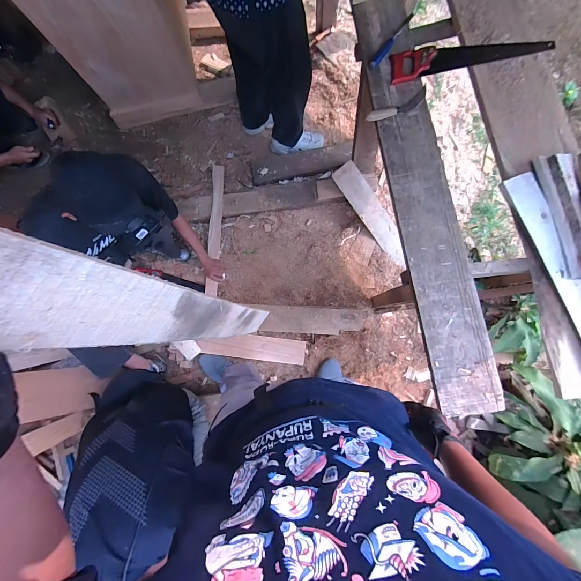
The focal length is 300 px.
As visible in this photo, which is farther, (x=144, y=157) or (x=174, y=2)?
(x=144, y=157)

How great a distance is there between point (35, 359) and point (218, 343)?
0.775 m

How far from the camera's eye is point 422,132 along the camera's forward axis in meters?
0.856

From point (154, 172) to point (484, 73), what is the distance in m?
1.422

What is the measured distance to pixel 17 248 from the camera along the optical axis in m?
0.181

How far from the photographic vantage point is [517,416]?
1.124m

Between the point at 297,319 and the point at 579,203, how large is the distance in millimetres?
962

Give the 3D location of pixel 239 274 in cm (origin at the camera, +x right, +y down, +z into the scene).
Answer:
(-25.1, -7.7, 147.4)

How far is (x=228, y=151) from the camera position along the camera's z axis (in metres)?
1.571

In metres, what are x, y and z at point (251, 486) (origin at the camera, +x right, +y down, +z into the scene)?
(-0.037, 0.185, 0.283)

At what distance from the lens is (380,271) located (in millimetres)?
1459

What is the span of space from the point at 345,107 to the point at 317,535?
5.880ft

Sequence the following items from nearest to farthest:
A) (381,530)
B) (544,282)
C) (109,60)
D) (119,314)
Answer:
(381,530), (119,314), (544,282), (109,60)

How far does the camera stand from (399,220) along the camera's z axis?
831mm

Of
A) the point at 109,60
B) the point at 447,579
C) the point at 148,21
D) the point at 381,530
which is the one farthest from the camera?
the point at 109,60

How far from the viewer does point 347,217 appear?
152.4 cm

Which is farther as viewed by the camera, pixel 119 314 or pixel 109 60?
pixel 109 60

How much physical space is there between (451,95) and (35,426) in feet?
9.727

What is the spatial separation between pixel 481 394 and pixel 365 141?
3.565 feet

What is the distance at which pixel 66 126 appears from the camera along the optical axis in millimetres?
1515

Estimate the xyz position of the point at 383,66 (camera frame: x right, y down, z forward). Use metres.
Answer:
(0.274, -0.661, 0.886)

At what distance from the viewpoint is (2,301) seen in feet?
0.632

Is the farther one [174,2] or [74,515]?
[174,2]
